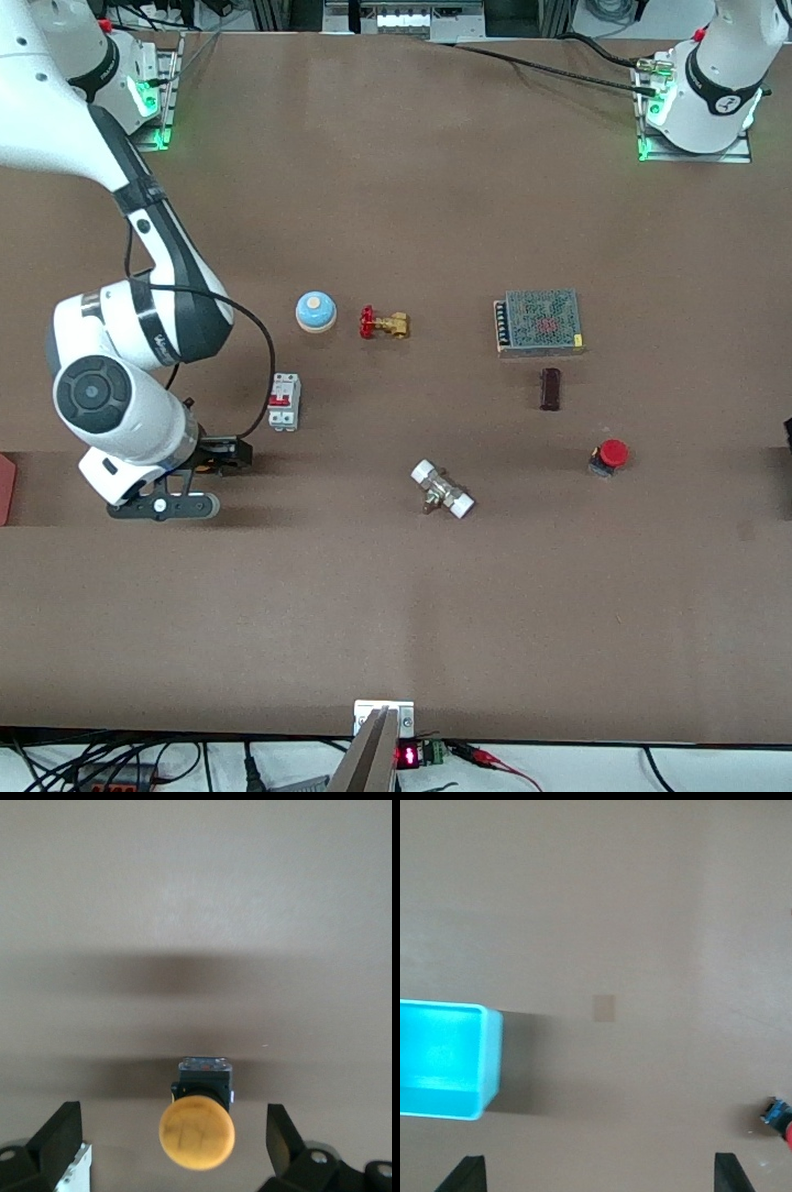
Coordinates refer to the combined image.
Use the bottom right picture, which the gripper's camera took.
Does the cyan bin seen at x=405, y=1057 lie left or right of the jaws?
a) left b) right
a
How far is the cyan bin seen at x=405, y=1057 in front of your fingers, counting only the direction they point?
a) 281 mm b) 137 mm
a
